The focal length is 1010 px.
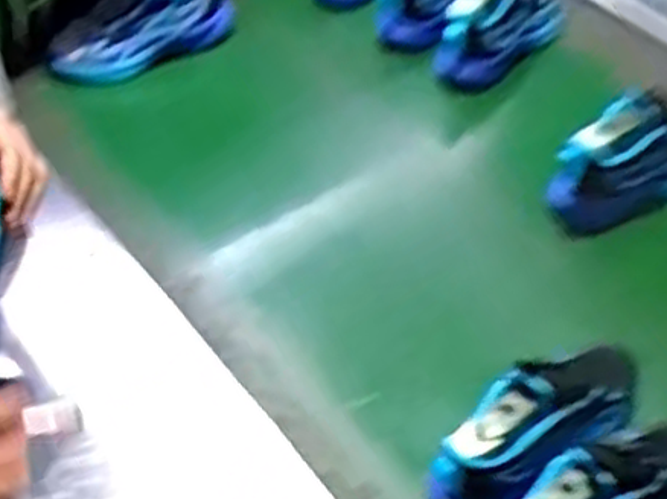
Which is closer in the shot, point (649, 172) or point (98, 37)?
point (649, 172)

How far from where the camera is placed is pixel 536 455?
2.975 feet

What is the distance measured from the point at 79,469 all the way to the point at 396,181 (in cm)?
61.9

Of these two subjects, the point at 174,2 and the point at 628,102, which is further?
the point at 174,2

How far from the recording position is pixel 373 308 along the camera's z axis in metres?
1.321

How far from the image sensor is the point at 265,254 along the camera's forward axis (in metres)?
1.342

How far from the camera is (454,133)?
141.0cm

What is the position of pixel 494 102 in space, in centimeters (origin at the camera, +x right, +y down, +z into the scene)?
(22.2, -20.2, 141.7)

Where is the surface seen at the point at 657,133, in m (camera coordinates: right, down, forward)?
(0.367, -0.131, 1.169)

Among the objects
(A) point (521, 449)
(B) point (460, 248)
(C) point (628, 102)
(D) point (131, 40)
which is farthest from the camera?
(D) point (131, 40)

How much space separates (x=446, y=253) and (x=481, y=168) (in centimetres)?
13.4

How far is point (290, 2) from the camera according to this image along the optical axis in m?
1.484

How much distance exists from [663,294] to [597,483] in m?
0.526

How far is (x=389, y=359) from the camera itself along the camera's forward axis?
129.0 centimetres

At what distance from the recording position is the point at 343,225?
1370mm

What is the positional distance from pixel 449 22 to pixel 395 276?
1.117ft

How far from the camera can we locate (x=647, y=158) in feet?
3.907

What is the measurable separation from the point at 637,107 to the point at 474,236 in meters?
0.270

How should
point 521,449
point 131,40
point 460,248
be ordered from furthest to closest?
1. point 131,40
2. point 460,248
3. point 521,449

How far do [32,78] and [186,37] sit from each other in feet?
0.799

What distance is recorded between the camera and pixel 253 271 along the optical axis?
1327 millimetres

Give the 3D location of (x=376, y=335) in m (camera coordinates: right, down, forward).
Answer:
(0.056, 0.112, 1.306)
